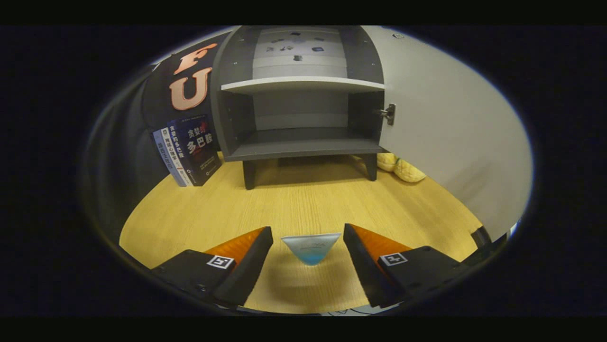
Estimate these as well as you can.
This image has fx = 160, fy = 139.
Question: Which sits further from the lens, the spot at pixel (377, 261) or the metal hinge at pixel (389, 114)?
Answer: The metal hinge at pixel (389, 114)

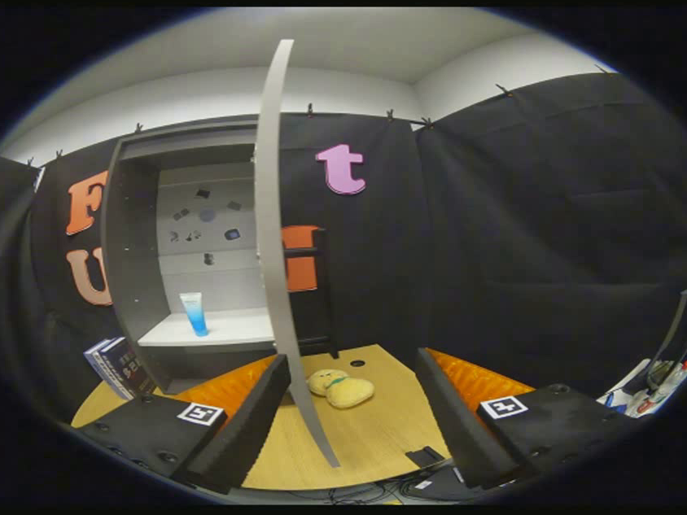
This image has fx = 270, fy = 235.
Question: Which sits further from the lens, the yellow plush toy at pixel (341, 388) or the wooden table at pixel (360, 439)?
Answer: The yellow plush toy

